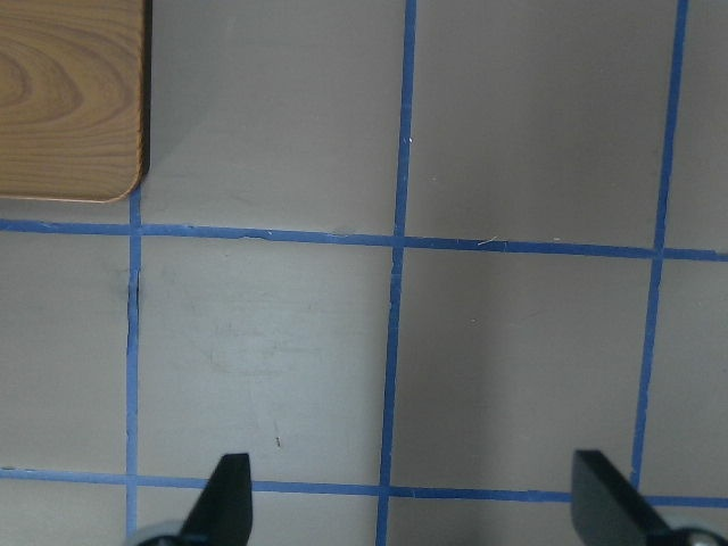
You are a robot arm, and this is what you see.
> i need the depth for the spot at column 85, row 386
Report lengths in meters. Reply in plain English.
It's about 0.492m away.
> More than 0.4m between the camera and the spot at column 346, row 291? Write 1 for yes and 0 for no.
1
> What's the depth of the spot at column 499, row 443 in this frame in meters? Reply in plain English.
Close to 0.501m.
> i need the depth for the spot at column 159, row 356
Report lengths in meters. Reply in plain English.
About 0.490m.
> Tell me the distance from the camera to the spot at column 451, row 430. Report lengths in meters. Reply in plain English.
Approximately 0.500m.
